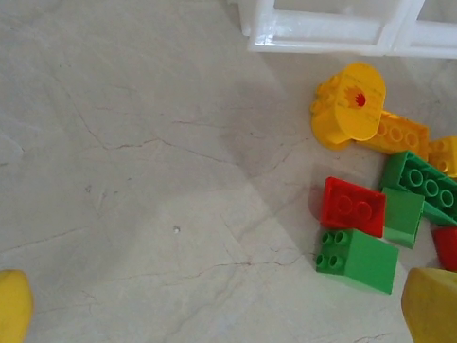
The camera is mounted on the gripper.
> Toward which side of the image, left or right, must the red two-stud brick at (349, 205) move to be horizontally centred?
left
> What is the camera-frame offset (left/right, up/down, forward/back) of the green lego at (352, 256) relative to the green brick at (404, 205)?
left: 2.0 inches, down: 1.1 inches, back: 1.2 inches
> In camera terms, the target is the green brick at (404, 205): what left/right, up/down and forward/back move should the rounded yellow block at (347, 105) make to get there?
right: 1.7 inches, down: 2.8 inches, forward: 0.1 inches
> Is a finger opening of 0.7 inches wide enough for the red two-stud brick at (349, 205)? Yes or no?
no
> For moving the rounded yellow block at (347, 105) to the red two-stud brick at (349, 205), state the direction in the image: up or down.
down
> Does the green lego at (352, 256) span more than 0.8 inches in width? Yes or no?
yes
